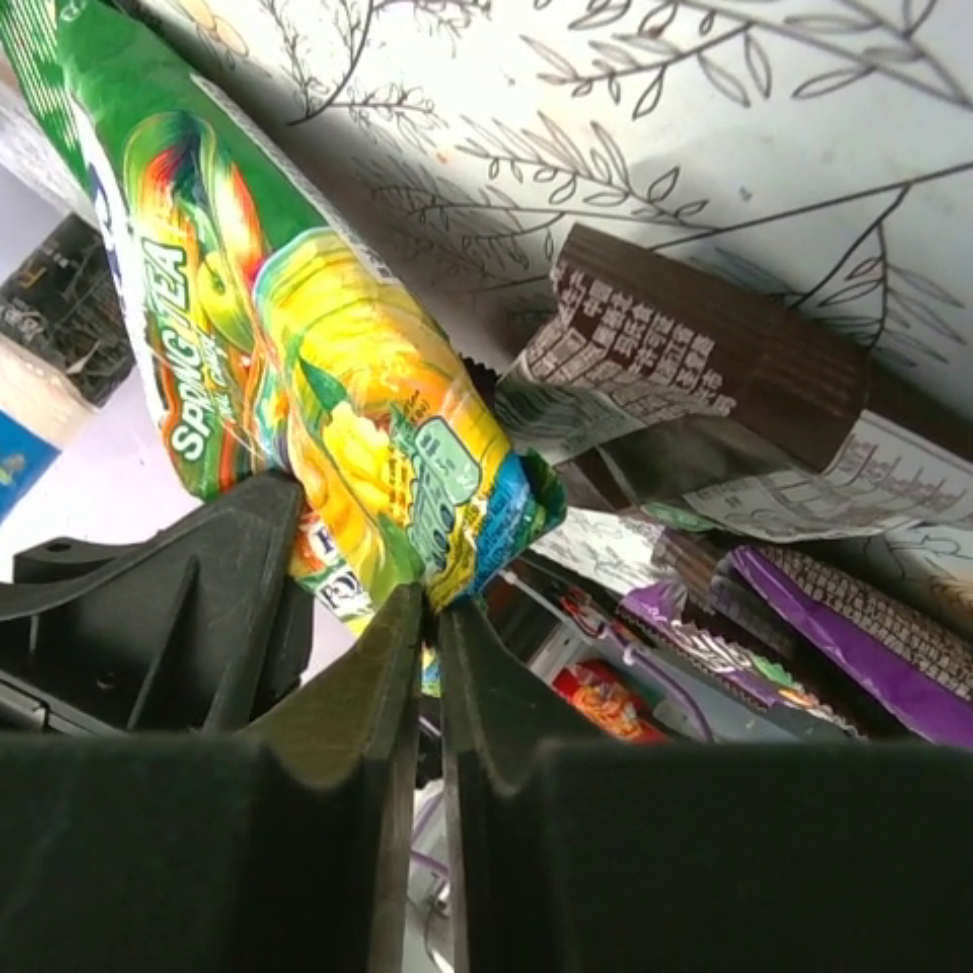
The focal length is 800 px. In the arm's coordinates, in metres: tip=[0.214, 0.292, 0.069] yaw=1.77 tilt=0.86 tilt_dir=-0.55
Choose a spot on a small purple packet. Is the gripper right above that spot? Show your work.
Small purple packet: pixel (949, 690)
Spot straight below the gripper: (431, 597)
Offset right in the picture ≈ 0.076 m
Offset up in the picture ≈ 0.017 m (as if seen from straight overhead; perspective puts the point's pixel below the landing spot)
Picture right, in the arm's axes = (cos(yaw), sin(yaw)) = (cos(1.77), sin(1.77)) = (-0.198, 0.980)
Picture up, in the arm's axes = (-sin(yaw), cos(yaw)) = (-0.980, -0.198)
Move = offset right * picture right + offset up * picture up = 0.076 * (-0.198, 0.980) + 0.017 * (-0.980, -0.198) = (-0.032, 0.071) m
New position = tip + move = (0.214, 0.292) + (-0.032, 0.071) = (0.182, 0.363) m
Length of the move = sqrt((-0.032)^2 + 0.071^2) = 0.078 m
Lined up (within 0.02 m)? 0.078 >= 0.02, so no
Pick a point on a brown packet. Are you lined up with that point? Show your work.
Brown packet: pixel (684, 400)
Spot straight below the gripper: (431, 597)
Offset right in the picture ≈ 0.008 m
Offset up in the picture ≈ 0.060 m
Picture right, in the arm's axes = (cos(yaw), sin(yaw)) = (cos(1.77), sin(1.77)) = (-0.198, 0.980)
Picture up, in the arm's axes = (-sin(yaw), cos(yaw)) = (-0.980, -0.198)
Move = offset right * picture right + offset up * picture up = 0.008 * (-0.198, 0.980) + 0.060 * (-0.980, -0.198) = (-0.060, -0.004) m
New position = tip + move = (0.214, 0.292) + (-0.060, -0.004) = (0.154, 0.288) m
Length of the move = sqrt((-0.060)^2 + (-0.004)^2) = 0.060 m
Lined up (within 0.02 m)? 0.060 >= 0.02, so no
